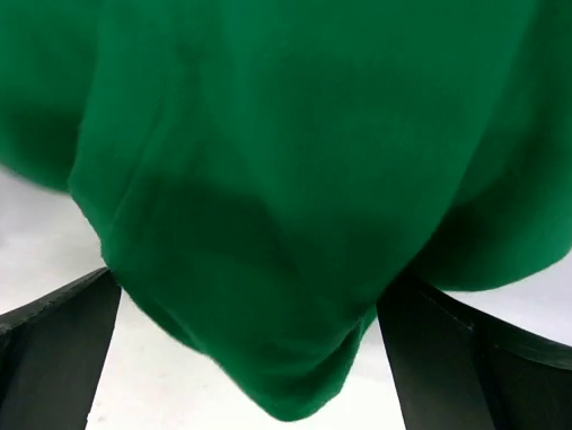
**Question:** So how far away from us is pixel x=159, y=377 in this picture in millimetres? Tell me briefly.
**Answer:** Close to 199 millimeters.

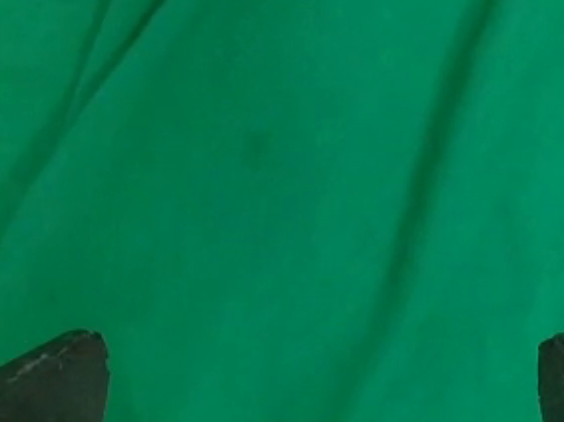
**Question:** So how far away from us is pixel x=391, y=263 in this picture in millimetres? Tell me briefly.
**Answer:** Close to 239 millimeters.

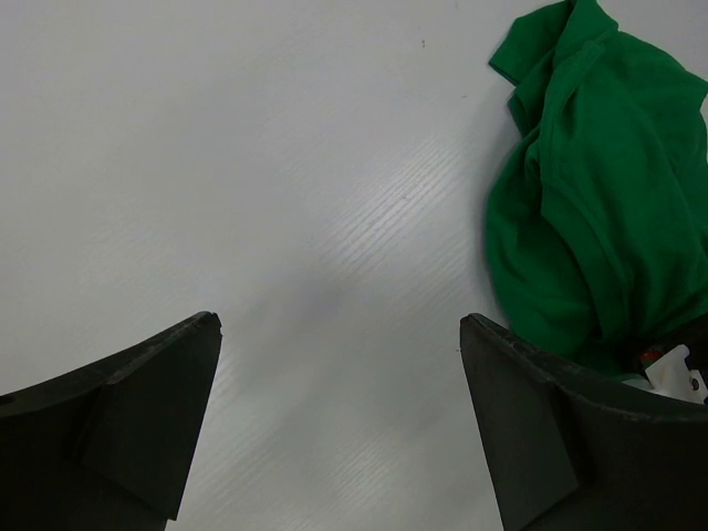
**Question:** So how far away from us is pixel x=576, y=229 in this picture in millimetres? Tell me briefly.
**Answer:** Close to 295 millimeters.

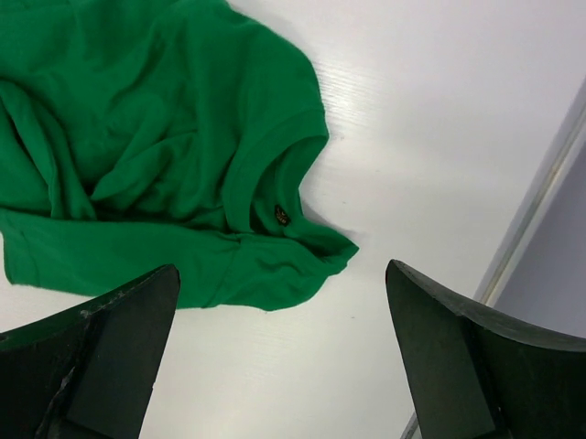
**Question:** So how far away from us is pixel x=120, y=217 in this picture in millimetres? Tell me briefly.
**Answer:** Close to 295 millimeters.

